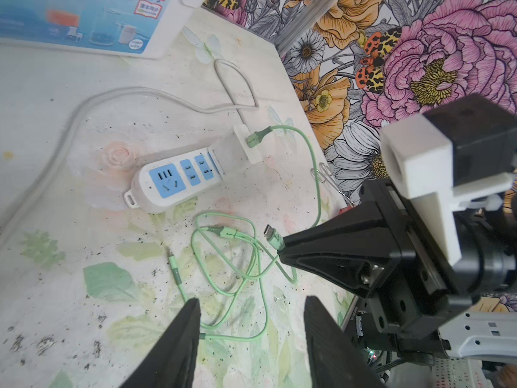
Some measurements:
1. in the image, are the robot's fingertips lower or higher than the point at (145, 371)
higher
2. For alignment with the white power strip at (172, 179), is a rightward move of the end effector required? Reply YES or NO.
NO
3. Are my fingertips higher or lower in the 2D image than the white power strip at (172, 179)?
lower
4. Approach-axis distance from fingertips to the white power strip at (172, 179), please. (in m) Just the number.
0.172
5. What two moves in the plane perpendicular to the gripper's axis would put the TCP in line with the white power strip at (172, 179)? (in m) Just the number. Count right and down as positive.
(-0.098, 0.021)
